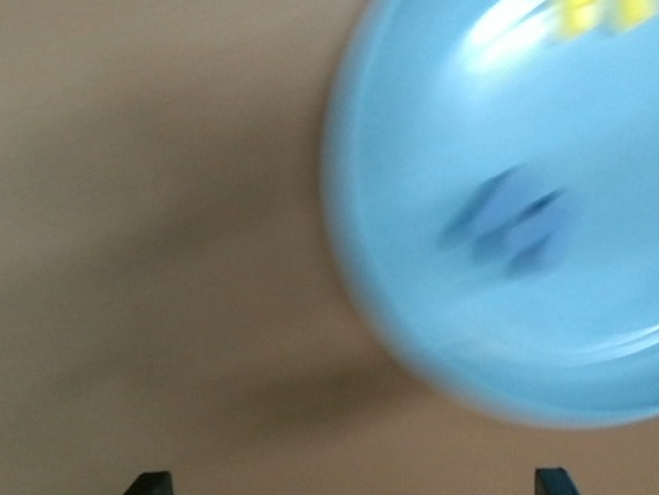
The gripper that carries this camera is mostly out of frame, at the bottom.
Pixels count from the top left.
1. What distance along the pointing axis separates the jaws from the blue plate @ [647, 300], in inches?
Around 3.2 in.
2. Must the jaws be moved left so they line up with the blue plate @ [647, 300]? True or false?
False.
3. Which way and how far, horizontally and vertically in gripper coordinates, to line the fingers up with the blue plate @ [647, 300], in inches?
4.4 in to the right, 1.3 in up.
